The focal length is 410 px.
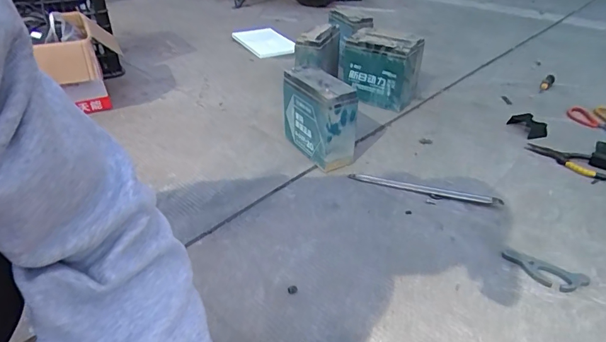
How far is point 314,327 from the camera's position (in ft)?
1.803

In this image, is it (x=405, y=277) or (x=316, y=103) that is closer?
(x=405, y=277)

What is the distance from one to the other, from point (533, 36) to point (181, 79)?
144.1 cm

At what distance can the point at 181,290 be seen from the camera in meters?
0.294

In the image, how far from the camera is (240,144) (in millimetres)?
936

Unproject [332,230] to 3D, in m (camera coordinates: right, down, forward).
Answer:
(0.050, 0.103, 0.703)

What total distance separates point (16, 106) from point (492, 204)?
0.756 meters

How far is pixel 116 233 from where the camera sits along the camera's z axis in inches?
10.56

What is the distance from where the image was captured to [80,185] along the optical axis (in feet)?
0.774

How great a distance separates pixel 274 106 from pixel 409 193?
0.438m

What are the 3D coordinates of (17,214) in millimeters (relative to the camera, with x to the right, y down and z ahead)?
(-141, 22, 202)

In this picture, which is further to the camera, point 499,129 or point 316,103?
point 499,129

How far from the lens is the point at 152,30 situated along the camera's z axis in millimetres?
1558

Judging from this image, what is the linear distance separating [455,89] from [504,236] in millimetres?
599

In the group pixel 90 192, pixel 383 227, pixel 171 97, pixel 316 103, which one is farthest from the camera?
pixel 171 97

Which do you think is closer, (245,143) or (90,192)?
(90,192)

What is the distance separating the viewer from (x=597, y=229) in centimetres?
70.7

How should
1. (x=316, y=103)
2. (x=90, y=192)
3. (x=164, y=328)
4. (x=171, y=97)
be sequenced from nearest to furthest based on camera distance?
(x=90, y=192) < (x=164, y=328) < (x=316, y=103) < (x=171, y=97)

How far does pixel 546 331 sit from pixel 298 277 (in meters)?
0.344

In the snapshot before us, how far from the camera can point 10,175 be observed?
0.644 feet

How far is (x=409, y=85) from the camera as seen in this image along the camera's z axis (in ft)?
3.537

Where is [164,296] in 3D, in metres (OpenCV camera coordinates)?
(-0.097, 0.088, 0.285)

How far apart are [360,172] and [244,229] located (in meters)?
0.266
